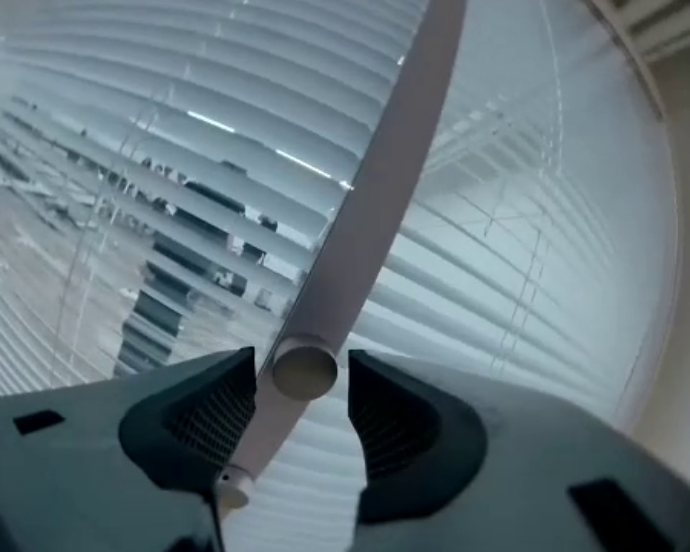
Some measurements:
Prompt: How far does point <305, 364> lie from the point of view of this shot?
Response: 10.2 cm.

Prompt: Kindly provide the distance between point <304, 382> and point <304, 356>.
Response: 1.4 cm.

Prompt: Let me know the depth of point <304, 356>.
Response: 10.1 cm.

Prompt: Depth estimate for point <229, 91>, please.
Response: 10.6 cm.

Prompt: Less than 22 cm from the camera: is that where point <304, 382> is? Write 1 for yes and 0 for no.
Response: 1

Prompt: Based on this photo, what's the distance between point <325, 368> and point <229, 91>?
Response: 17.2 cm.

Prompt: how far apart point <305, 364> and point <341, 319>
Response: 2.8 cm.

